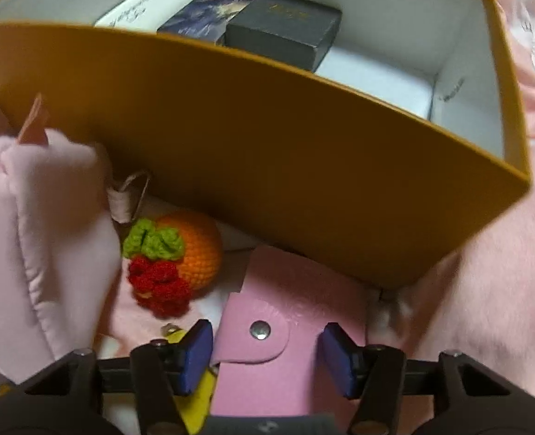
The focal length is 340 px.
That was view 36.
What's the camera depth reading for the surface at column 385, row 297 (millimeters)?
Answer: Around 196 millimetres
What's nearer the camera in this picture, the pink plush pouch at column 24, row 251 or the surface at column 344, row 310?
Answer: The pink plush pouch at column 24, row 251
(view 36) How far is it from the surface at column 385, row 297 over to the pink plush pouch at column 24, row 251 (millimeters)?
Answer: Around 185 millimetres
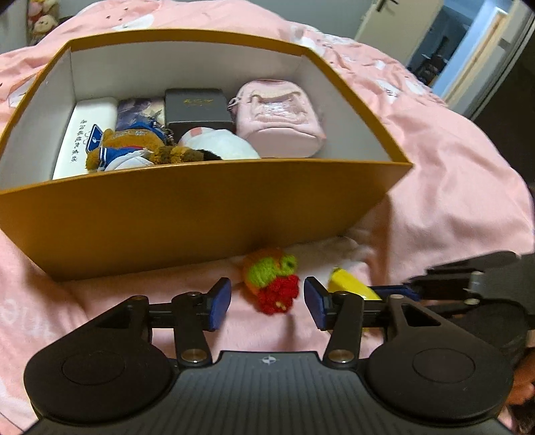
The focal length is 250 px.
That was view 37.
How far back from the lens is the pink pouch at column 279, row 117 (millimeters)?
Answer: Around 242 millimetres
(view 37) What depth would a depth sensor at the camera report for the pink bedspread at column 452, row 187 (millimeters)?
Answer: Around 203 millimetres
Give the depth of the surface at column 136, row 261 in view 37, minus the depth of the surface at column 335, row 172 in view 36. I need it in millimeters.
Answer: 32 millimetres
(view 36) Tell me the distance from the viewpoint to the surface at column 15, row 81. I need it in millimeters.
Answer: Around 149 millimetres
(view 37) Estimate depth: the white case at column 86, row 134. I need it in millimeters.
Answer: Around 189 millimetres
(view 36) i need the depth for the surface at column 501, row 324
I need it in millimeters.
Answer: Around 108 millimetres
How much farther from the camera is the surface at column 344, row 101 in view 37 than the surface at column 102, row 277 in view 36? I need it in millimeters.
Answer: 92 millimetres
